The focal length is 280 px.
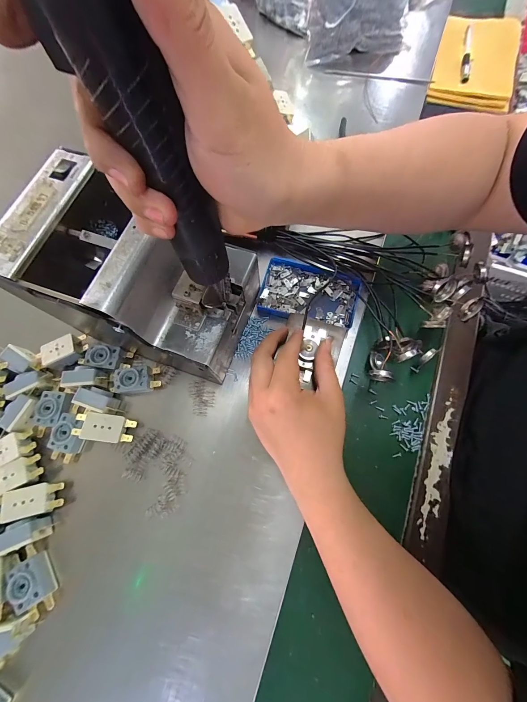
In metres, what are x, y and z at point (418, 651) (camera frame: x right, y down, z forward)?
(0.111, 0.216, 0.197)

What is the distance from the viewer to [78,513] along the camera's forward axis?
0.289m

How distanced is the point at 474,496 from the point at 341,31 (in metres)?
0.697

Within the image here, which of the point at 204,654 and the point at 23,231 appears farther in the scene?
the point at 204,654

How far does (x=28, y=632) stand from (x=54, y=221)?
349mm

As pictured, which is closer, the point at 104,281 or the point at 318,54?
the point at 104,281

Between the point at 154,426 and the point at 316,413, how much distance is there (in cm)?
18.0

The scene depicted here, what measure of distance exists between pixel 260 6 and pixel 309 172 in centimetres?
65.2

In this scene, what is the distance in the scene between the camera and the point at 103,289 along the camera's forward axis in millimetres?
187

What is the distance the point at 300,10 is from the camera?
1.586 ft

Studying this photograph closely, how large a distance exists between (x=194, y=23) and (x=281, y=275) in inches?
10.14

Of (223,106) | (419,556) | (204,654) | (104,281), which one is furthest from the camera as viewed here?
(419,556)

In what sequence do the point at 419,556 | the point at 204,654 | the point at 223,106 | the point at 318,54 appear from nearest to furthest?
the point at 223,106 → the point at 204,654 → the point at 419,556 → the point at 318,54

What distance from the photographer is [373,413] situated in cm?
31.7

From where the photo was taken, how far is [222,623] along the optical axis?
0.246m

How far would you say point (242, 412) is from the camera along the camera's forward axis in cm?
30.2

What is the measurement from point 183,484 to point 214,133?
0.932ft

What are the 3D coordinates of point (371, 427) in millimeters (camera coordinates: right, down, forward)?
(123, 87, 313)

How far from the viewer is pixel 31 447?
0.939ft

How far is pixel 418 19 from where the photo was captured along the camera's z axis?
50.5cm

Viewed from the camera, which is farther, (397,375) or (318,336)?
(397,375)

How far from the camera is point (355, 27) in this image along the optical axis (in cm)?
44.7

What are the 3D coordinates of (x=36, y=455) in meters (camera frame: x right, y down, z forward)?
(-0.236, 0.109, 0.286)
